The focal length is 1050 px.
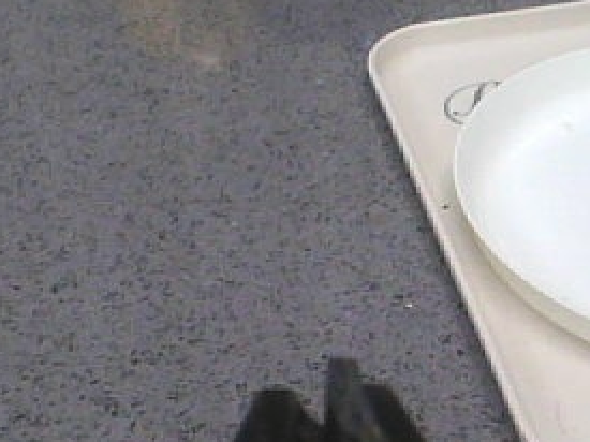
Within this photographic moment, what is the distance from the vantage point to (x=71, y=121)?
0.469 meters

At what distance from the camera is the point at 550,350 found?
1.135 feet

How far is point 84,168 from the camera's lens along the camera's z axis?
44.1cm

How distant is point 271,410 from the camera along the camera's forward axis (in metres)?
0.113

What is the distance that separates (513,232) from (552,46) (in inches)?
5.63

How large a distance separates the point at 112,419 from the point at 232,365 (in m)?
0.043

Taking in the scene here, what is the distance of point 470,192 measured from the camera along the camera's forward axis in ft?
1.309

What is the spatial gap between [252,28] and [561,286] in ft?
0.753

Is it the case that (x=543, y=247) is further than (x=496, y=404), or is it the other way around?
(x=543, y=247)

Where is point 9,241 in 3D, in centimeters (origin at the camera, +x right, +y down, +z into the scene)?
(-10.9, 0.8, 40.6)

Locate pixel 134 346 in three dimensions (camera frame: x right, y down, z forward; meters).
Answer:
(-0.055, 0.043, 0.359)

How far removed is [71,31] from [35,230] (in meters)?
0.159

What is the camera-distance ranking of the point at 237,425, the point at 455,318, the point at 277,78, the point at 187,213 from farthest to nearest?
1. the point at 277,78
2. the point at 187,213
3. the point at 455,318
4. the point at 237,425

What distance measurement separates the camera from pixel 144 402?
1.114ft

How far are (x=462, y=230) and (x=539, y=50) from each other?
140 millimetres

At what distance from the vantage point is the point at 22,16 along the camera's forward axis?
54.8 cm

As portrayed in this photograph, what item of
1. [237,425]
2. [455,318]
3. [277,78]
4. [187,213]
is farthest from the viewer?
[277,78]

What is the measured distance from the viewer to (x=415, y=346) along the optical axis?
35.3 cm

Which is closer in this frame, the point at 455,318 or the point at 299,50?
the point at 455,318

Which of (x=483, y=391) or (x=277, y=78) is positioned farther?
(x=277, y=78)

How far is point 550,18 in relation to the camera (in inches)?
19.76

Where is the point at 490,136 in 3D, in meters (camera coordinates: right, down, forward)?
(0.080, -0.035, 0.427)

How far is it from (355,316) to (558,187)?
105 millimetres
